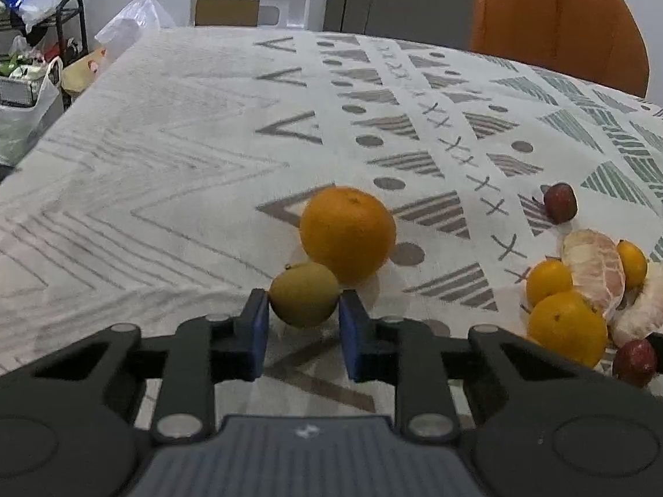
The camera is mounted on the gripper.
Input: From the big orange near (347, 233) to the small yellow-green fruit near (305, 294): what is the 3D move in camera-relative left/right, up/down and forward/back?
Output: 1.7 cm to the left, then 1.9 cm down, then 3.1 cm back
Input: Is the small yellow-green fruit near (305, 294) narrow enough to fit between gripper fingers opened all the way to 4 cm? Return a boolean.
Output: true
